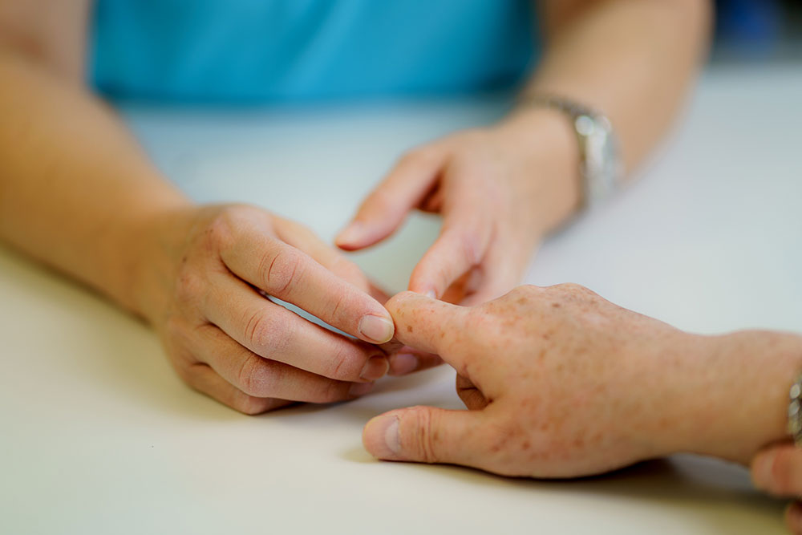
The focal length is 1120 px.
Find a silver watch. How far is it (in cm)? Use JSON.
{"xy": [589, 147], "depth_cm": 56.5}
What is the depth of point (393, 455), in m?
0.406
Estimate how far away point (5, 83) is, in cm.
56.1
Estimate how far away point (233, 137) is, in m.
0.672
